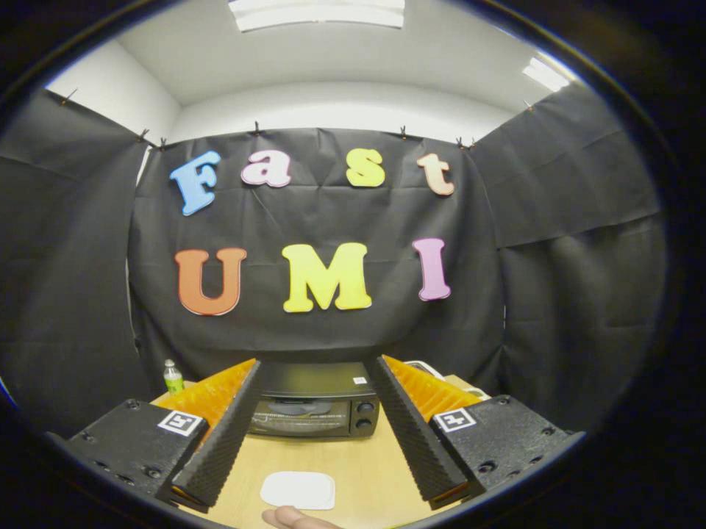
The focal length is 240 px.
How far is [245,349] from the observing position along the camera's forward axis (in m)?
0.794

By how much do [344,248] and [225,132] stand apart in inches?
44.30

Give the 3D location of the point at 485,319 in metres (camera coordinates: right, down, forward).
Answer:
(0.656, 0.291, 1.024)

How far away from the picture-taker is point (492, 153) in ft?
3.591

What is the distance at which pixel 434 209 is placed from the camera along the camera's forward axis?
112.2cm

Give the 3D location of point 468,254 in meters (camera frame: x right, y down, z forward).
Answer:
(0.572, -0.060, 1.088)

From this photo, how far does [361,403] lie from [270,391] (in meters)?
0.211

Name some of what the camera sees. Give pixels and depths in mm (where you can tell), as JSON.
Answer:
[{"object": "white plate", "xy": [298, 489]}, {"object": "table", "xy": [356, 455]}, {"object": "toaster oven", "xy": [315, 400], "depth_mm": 441}, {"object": "green bottle", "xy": [173, 377], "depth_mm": 491}]

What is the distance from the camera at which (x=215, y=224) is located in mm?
907

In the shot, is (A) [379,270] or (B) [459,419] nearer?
(B) [459,419]

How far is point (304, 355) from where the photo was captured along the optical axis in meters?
0.829

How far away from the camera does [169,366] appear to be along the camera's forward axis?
49.8 cm

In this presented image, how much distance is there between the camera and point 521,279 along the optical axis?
3.146 ft

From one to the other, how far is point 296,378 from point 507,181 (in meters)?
1.396

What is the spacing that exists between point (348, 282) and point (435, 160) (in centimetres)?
94.9

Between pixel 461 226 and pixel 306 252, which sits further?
pixel 461 226

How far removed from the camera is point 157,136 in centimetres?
91.2

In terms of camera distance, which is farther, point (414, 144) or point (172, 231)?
point (414, 144)
